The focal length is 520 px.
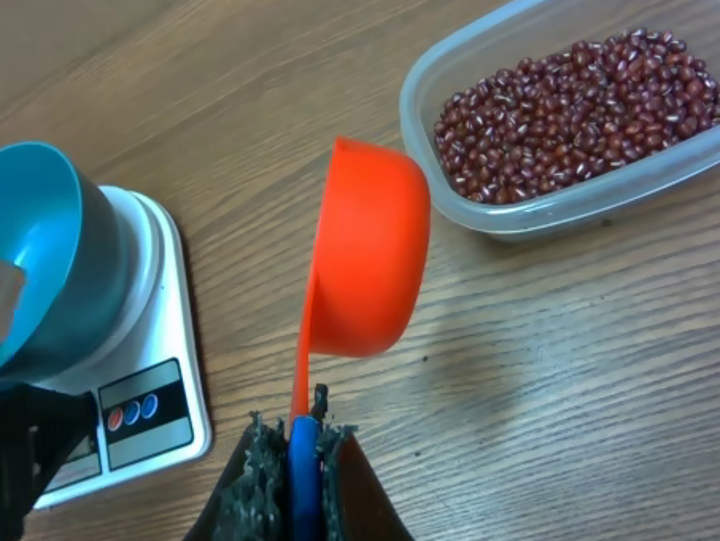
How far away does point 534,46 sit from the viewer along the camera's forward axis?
28.7 centimetres

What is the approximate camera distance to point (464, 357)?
0.292 m

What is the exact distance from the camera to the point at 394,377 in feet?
0.984

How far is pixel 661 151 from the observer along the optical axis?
0.741 feet

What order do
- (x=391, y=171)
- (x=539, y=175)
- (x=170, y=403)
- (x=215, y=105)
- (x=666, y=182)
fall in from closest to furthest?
(x=391, y=171)
(x=666, y=182)
(x=539, y=175)
(x=170, y=403)
(x=215, y=105)

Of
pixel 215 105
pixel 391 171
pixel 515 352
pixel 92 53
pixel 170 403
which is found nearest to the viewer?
pixel 391 171

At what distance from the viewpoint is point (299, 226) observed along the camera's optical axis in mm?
356

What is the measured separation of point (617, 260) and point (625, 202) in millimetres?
63

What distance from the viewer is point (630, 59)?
0.281m

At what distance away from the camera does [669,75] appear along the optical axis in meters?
0.272

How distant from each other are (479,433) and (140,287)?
22.9 cm

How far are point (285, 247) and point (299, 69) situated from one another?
0.155m

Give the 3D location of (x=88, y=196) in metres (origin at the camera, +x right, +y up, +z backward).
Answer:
(-0.161, 0.044, -0.291)

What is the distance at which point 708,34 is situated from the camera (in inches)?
10.25

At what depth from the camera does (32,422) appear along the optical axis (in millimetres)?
231

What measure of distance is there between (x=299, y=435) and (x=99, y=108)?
1.648ft

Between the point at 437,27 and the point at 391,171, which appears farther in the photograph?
the point at 437,27

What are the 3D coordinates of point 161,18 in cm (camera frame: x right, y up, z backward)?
(-19.9, 25.3, -49.6)

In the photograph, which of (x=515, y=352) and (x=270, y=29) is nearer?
(x=515, y=352)

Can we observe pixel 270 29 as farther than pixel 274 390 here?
Yes

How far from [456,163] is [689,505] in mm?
190

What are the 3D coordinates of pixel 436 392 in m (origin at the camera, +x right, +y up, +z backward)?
(0.041, -0.067, -0.290)

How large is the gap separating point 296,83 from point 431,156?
0.635 feet
